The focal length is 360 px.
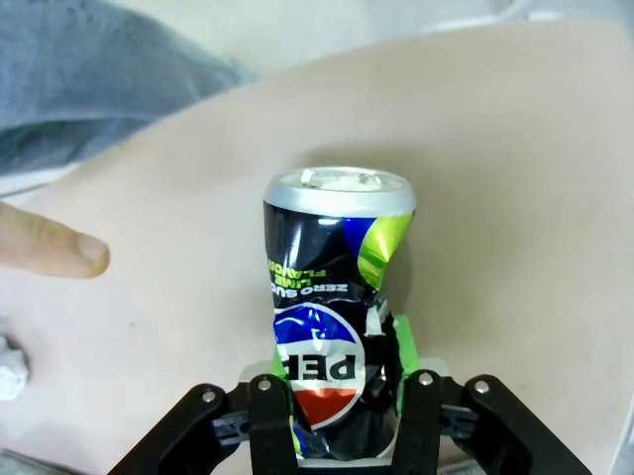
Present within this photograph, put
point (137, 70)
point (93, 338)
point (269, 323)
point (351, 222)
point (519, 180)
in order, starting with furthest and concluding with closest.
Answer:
point (137, 70)
point (93, 338)
point (269, 323)
point (519, 180)
point (351, 222)

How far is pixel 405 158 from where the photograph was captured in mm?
145

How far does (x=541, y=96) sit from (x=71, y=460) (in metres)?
0.467

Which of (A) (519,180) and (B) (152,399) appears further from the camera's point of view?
(B) (152,399)

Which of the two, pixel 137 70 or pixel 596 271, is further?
pixel 137 70

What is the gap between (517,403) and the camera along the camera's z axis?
8.7 centimetres

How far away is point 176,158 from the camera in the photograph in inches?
6.26

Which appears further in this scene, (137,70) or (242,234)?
(137,70)

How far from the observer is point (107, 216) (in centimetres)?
17.3

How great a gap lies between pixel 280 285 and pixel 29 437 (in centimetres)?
40.1

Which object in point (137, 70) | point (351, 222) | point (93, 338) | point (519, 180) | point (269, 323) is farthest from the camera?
point (137, 70)

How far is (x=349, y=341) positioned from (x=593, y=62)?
169 millimetres

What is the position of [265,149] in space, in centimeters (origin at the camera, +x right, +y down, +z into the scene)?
(-2.1, -4.1, 15.2)

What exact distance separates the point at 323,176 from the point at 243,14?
41.93 inches

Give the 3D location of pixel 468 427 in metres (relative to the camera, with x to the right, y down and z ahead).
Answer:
(0.047, 0.056, 0.094)

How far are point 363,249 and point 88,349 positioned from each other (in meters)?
0.203

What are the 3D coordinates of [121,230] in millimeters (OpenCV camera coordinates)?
(-102, -8, 174)

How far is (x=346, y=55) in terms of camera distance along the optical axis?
0.137m

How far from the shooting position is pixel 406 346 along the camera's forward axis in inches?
4.62

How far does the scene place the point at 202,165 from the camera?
0.158 meters

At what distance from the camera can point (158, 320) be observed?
0.611 feet

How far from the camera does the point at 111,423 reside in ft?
0.734

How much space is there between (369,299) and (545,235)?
9.5 centimetres
